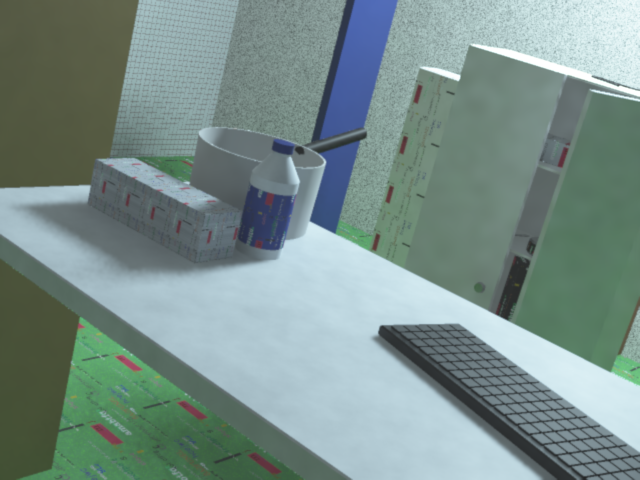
The distance between the camera and the spot at (338, 49) comes out to 3.4 m.
The z-distance from the camera to the box at (165, 209) is 1.2 m.
Seen from the camera, the bottle at (269, 204) lies at a depth of 1.3 m.
Between the spot at (93, 192) and the keyboard at (516, 403), the object deeper in the scene is the spot at (93, 192).
The spot at (291, 182) lies at roughly 1.3 m from the camera.
The 3D distance between the spot at (291, 182) and the keyboard at (516, 403) comes to 0.4 m.
The camera sees the spot at (133, 227) at a depth of 1.3 m.
In this image, the depth of the spot at (219, 143) is roughly 1.5 m.
